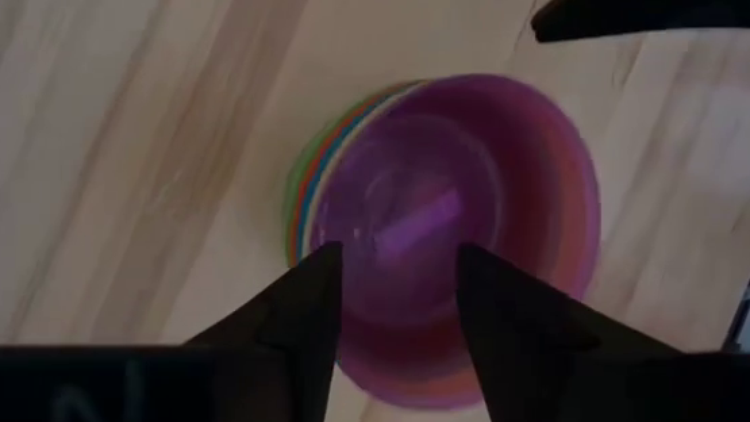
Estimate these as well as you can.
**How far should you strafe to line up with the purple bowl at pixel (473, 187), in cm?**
right by 3.6 centimeters

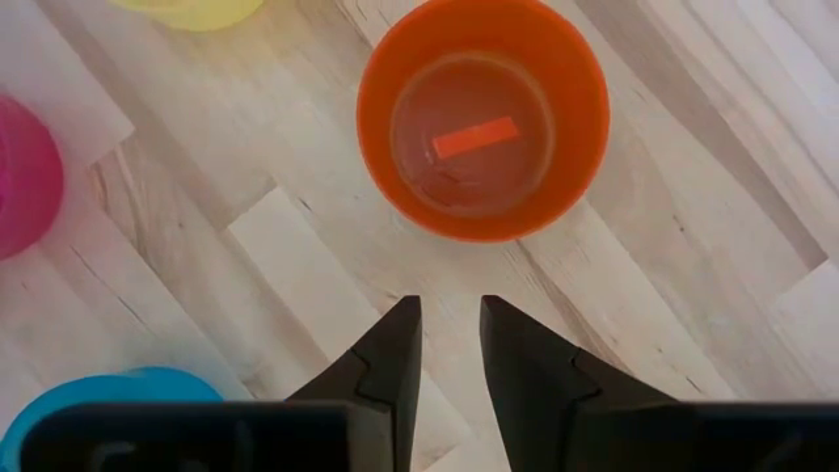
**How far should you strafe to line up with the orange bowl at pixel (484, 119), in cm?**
right by 2.8 centimeters

